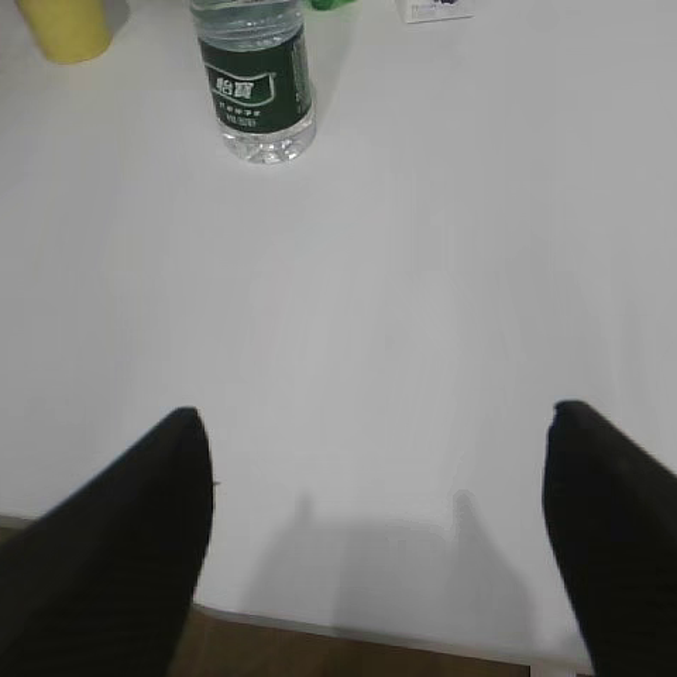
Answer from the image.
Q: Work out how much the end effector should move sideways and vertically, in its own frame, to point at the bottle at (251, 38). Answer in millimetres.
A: left: 60 millimetres, then up: 54 millimetres
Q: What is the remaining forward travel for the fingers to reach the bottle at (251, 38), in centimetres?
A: 28.2 centimetres
